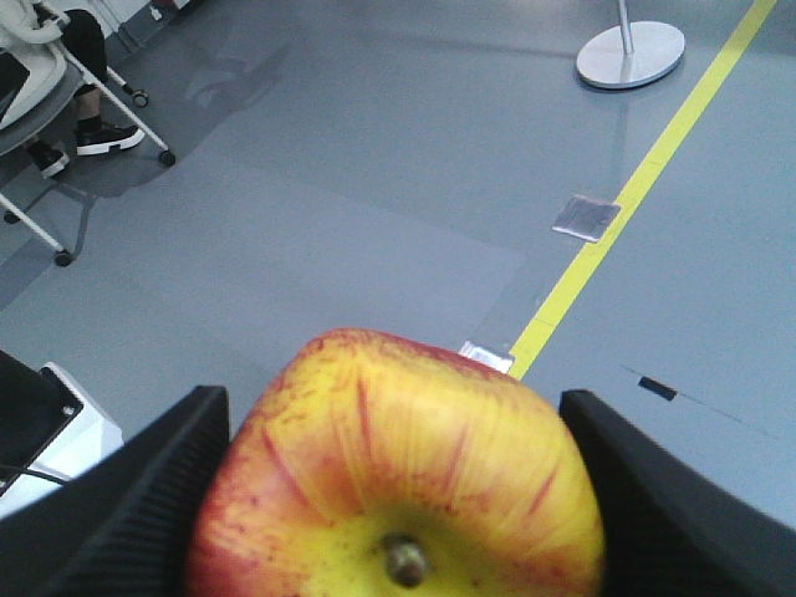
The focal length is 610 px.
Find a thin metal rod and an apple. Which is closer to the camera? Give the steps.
Thin metal rod: at (623, 25), depth ~ 168.8 cm
Apple: at (393, 467), depth ~ 9.0 cm
Comparison: 9.0 < 168.8
Answer: apple
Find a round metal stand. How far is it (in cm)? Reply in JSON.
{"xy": [631, 55], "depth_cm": 173.6}
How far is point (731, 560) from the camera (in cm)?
6.7
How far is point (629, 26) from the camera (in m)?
1.696
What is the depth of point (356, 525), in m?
0.093
